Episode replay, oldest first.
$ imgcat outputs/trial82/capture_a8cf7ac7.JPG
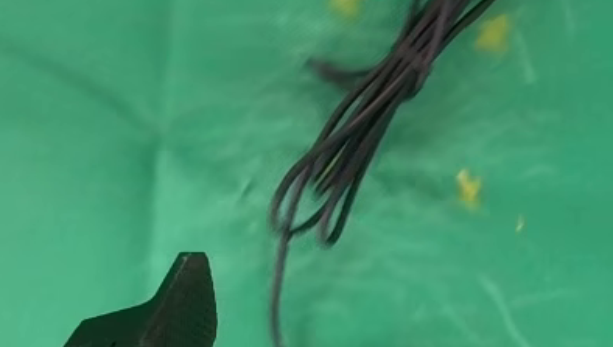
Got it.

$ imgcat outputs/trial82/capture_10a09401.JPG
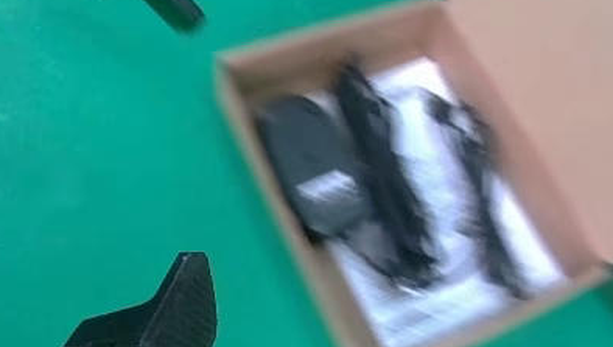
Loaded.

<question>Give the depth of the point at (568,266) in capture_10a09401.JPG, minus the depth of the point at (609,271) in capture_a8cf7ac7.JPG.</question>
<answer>21.8 cm</answer>
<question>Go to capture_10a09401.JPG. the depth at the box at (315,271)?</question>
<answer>46.6 cm</answer>
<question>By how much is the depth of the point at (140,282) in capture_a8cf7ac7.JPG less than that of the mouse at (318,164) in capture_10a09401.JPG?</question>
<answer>25.2 cm</answer>
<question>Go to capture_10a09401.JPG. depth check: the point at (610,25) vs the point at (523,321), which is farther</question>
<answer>the point at (610,25)</answer>
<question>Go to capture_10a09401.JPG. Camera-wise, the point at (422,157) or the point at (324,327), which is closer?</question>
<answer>the point at (324,327)</answer>
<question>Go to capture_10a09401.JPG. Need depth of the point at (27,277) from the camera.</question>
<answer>45.0 cm</answer>
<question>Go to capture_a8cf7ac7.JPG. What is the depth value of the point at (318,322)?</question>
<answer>25.4 cm</answer>
